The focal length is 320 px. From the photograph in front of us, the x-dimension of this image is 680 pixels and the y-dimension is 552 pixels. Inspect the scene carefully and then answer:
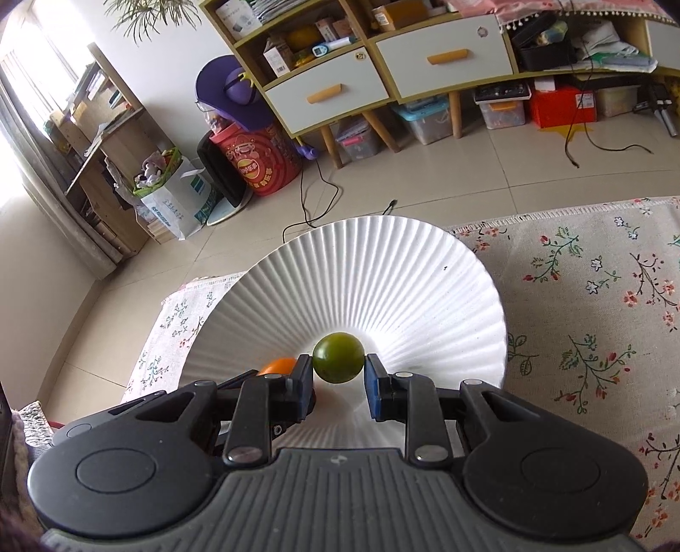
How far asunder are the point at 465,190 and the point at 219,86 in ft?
2.835

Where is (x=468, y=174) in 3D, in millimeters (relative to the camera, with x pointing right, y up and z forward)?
(344, 301, 744)

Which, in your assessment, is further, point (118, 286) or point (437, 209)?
point (118, 286)

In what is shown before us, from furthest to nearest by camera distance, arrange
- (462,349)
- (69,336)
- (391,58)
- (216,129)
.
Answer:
(69,336), (216,129), (391,58), (462,349)

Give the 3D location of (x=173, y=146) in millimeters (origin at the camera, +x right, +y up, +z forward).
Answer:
(-844, 732, 1351)

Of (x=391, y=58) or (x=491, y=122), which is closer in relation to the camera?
(x=391, y=58)

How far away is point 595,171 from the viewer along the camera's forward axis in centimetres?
53.8

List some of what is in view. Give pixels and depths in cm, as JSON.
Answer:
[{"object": "green fruit", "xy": [338, 358], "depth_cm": 12.9}]

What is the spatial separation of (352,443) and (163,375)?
235 mm

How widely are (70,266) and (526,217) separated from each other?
2.352 m

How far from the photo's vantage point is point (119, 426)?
0.179ft

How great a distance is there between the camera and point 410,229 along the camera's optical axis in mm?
187

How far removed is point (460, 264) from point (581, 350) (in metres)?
0.084

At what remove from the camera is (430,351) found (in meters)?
0.151

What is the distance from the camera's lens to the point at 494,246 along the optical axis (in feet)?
0.622

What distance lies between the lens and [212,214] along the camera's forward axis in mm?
1362

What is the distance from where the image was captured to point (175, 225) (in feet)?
4.392

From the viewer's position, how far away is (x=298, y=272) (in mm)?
228
